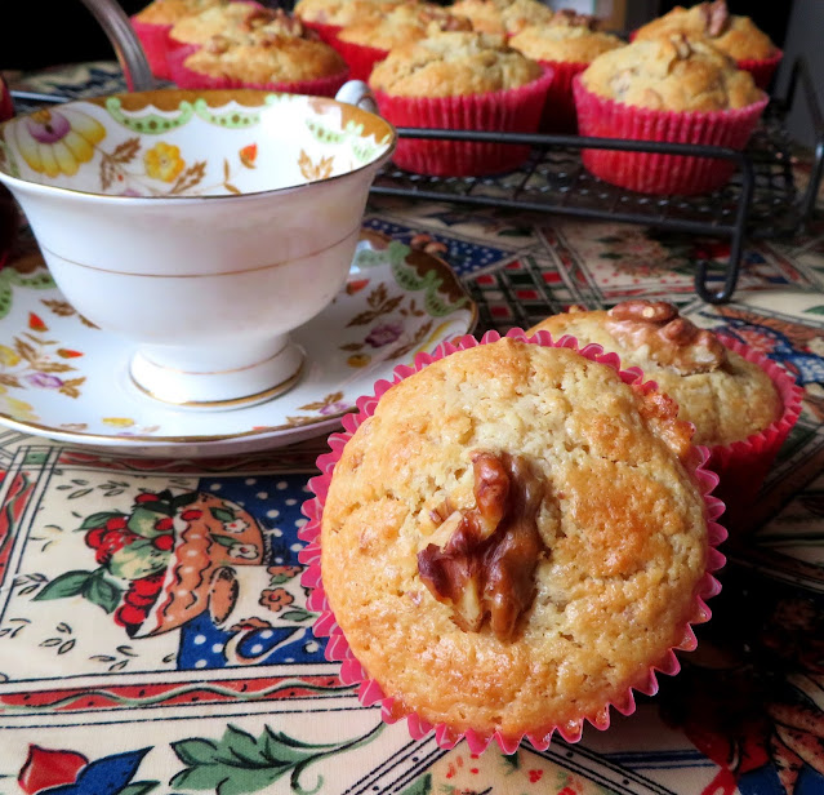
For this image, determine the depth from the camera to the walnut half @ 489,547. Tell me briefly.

That's 196 mm.

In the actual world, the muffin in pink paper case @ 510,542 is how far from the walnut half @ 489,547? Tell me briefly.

About 3 mm apart.

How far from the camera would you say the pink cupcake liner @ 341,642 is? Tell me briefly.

About 214 mm.

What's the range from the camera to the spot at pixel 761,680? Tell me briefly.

Depth: 223 mm.

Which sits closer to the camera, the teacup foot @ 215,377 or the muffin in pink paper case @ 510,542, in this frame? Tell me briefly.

Should be the muffin in pink paper case.

